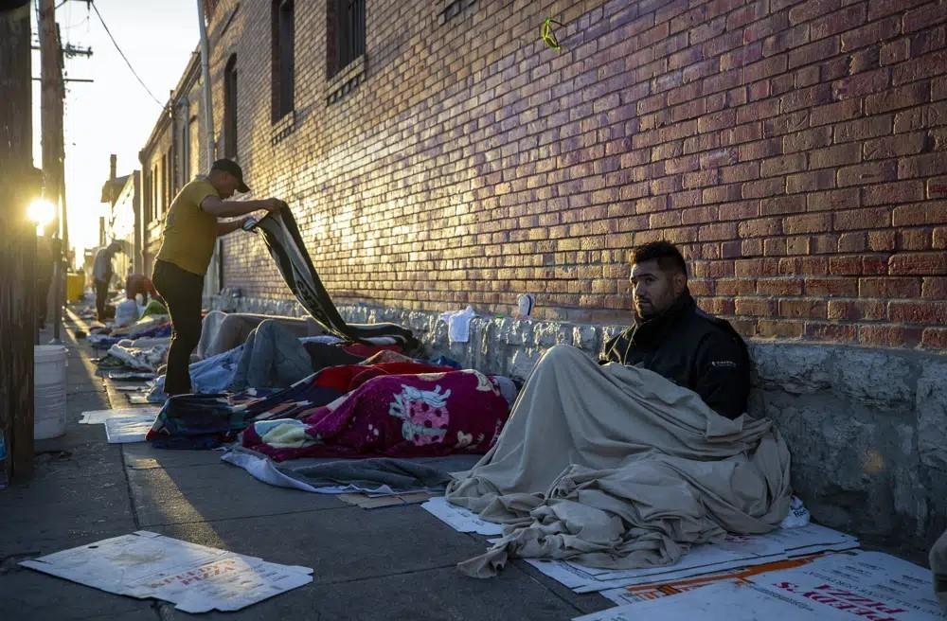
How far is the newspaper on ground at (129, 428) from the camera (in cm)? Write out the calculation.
Endpoints: (104, 424), (155, 421)
Actual span: about 34.9 cm
Apparent span = sqrt((155 - 104)^2 + (424 - 421)^2) = 51 px
Focal length: about 820 px
Depth = focal length * actual span / apparent span = 820 * 34.9 / 51 = 561.1 cm
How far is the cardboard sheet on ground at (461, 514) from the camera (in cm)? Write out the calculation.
Endpoints: (425, 501), (496, 535)
Actual span: about 34.2 cm
Apparent span = sqrt((496 - 425)^2 + (535 - 501)^2) = 79 px
Depth = focal length * actual span / apparent span = 820 * 34.2 / 79 = 355.0 cm
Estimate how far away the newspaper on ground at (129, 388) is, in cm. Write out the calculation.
Endpoints: (115, 388), (147, 388)
Actual span: about 30.8 cm
Apparent span = 147 - 115 = 32 px
Depth = focal length * actual span / apparent span = 820 * 30.8 / 32 = 789.2 cm
